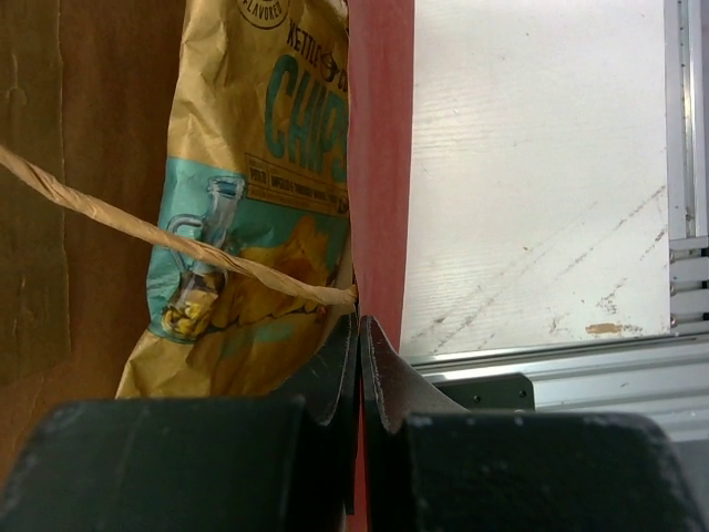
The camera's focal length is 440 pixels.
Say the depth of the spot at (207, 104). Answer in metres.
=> It's roughly 0.151 metres from the lens.
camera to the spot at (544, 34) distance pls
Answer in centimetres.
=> Approximately 35.3 centimetres.
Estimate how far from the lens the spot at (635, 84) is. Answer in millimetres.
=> Depth: 356 millimetres.
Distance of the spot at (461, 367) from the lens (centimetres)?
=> Maybe 39.1 centimetres.
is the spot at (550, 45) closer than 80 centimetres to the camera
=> yes
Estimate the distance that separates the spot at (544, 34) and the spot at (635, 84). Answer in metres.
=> About 0.086 metres apart.
